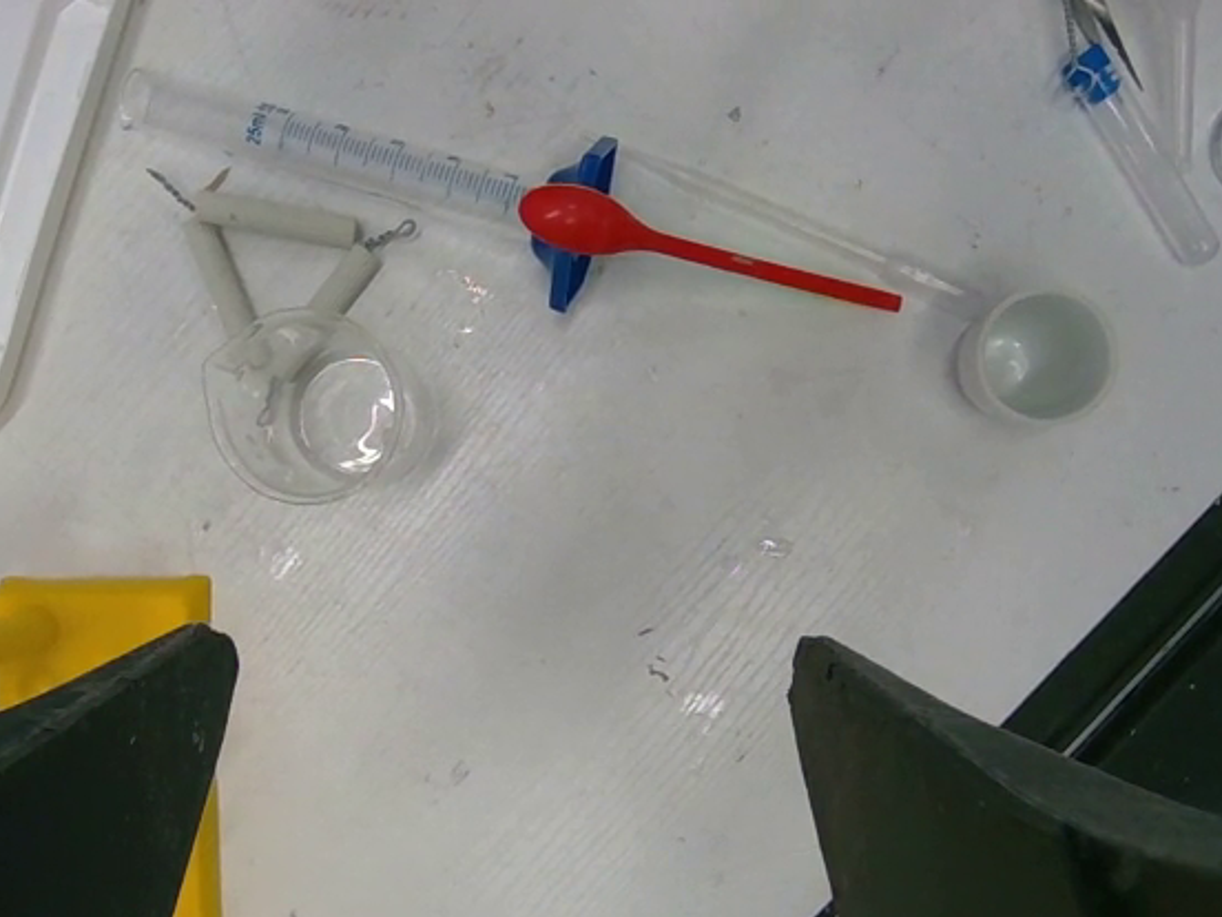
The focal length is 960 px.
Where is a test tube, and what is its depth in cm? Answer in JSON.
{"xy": [1107, 105], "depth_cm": 33.2}
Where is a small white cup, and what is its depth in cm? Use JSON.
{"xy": [1037, 364], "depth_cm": 33.8}
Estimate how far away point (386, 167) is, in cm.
33.7
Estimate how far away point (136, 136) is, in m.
0.340
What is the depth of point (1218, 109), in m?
0.331
